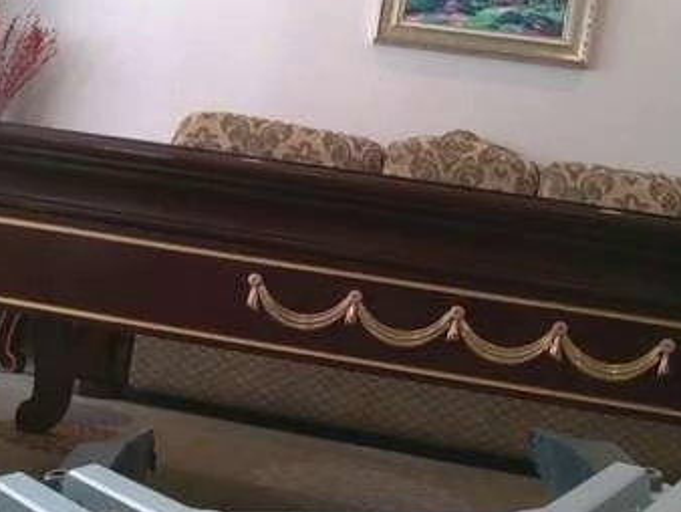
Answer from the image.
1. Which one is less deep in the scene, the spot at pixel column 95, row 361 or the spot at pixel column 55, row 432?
the spot at pixel column 55, row 432
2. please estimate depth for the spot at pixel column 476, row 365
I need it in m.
0.84 m
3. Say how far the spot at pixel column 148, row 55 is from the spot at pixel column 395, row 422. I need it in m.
1.86 m
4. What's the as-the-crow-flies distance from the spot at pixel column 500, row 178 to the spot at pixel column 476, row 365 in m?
1.87 m
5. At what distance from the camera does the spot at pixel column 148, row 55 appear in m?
3.09 m
